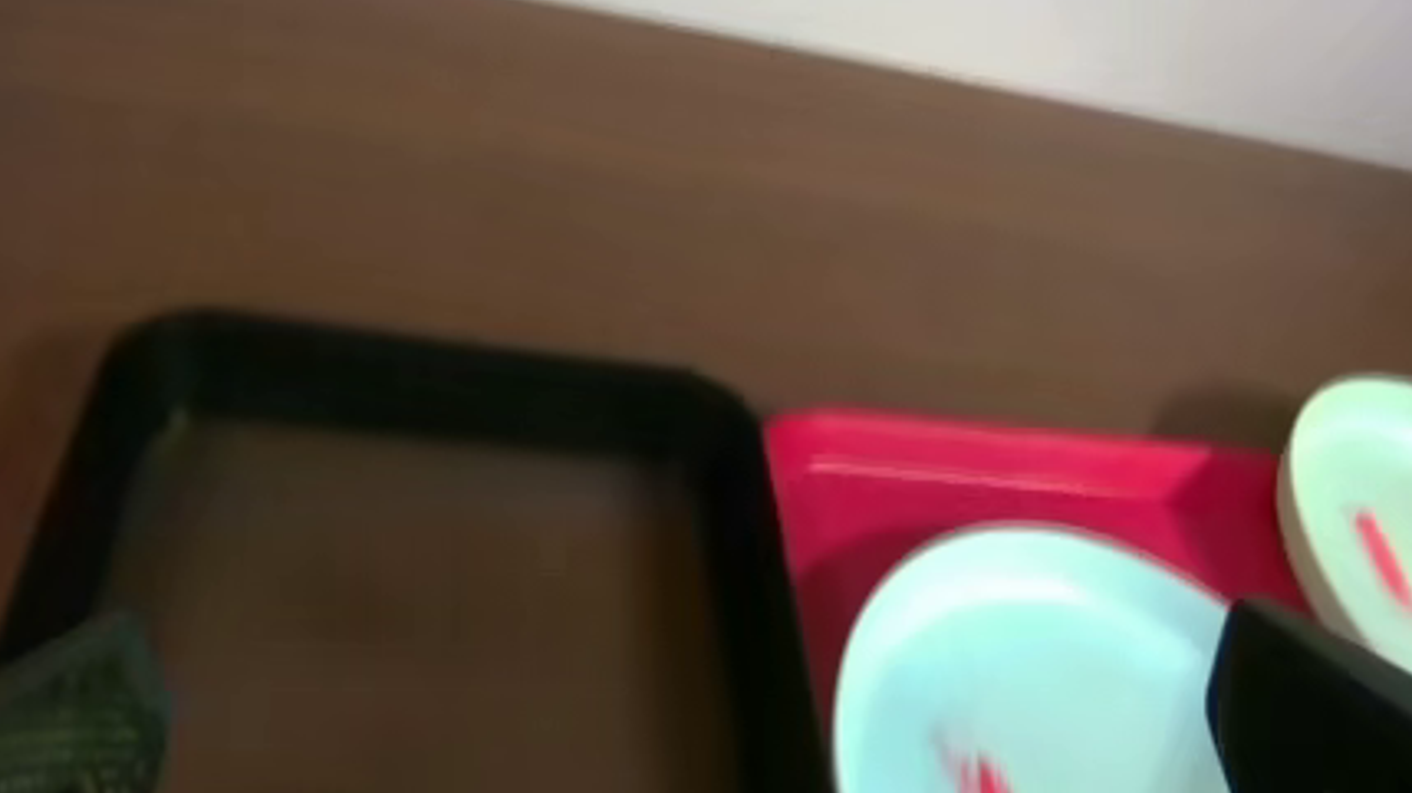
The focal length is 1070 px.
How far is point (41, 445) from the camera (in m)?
0.300
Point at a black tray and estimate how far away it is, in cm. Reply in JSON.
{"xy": [284, 383], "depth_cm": 32.1}
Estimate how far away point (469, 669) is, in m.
0.285
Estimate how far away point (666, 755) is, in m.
0.284
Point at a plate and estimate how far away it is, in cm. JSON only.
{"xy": [1025, 738], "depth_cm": 31.8}
